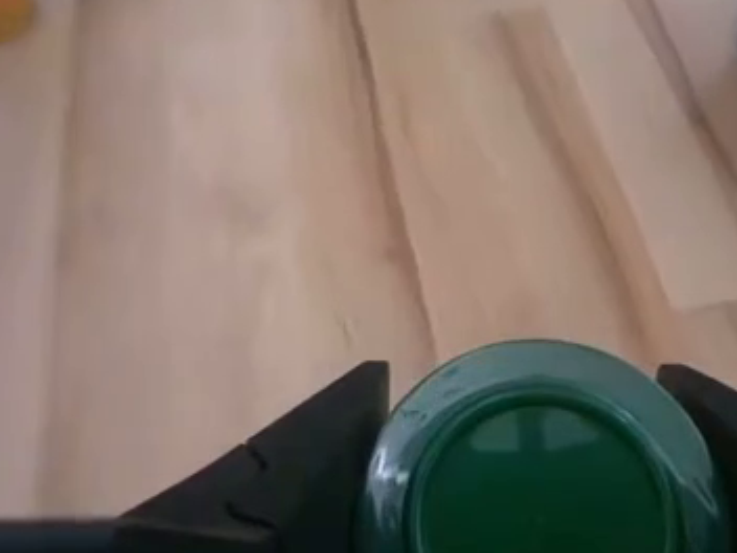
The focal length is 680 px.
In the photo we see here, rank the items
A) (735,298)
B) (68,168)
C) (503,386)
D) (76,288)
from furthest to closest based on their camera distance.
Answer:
(68,168) → (76,288) → (735,298) → (503,386)

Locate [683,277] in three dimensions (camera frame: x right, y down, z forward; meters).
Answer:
(0.125, 0.000, 0.254)

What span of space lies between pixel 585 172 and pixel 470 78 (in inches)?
2.89

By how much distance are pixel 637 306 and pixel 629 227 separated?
0.120ft

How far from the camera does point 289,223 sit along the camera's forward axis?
285 millimetres

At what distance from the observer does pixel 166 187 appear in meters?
0.301

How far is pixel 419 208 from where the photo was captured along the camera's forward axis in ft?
0.926

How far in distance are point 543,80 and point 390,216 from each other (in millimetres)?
103

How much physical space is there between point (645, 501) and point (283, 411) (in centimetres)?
18.3

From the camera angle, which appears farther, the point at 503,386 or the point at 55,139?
the point at 55,139

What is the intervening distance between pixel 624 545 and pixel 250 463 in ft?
0.141

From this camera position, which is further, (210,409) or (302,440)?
(210,409)

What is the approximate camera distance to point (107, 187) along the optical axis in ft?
0.996

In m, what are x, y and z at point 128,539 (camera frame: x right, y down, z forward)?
(-0.014, 0.015, 0.042)

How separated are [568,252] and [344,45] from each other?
0.152m

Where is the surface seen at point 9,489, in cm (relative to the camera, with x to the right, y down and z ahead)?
(-11.7, 7.0, 24.5)

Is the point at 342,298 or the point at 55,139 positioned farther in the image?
the point at 55,139

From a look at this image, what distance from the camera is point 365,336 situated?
0.257m

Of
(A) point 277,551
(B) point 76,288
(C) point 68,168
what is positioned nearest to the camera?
(A) point 277,551

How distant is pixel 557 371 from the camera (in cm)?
8.5

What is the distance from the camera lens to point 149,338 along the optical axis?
0.266m

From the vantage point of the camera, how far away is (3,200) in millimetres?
305

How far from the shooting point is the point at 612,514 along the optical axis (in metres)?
0.076
